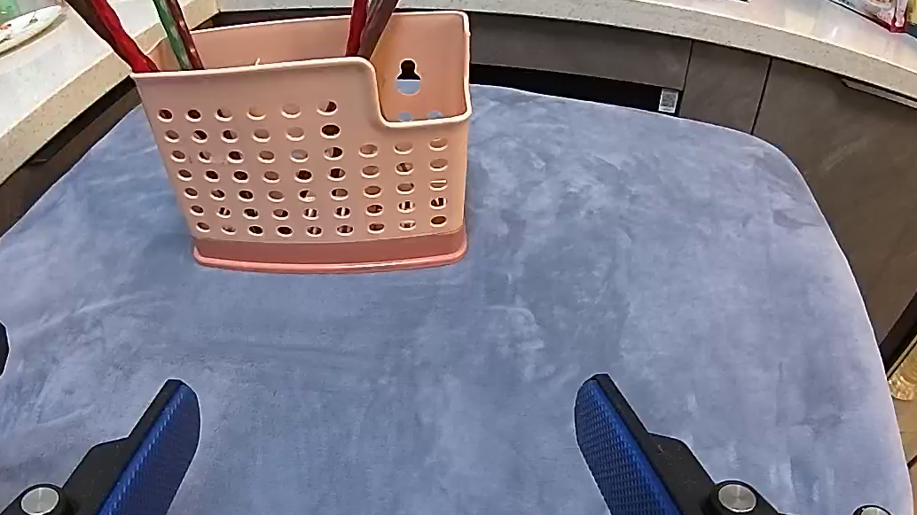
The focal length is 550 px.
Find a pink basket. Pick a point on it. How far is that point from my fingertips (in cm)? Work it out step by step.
Where the fingertips would meet: pixel (391, 394), depth ≈ 12.9 cm
Pink basket: pixel (302, 157), depth ≈ 29.9 cm
Ahead = object depth - fingertip depth = 29.9 - 12.9 = 17.0 cm
Right of the fingertips ≈ -4.8 cm
Down from the fingertips ≈ -8.4 cm
Straight-line distance = sqrt(ahead^2 + right^2 + down^2) = sqrt(17.0^2 + (-4.8)^2 + (-8.4)^2) = 19.6 cm
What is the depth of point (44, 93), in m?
0.495
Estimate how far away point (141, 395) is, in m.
0.285
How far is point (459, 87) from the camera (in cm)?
31.0
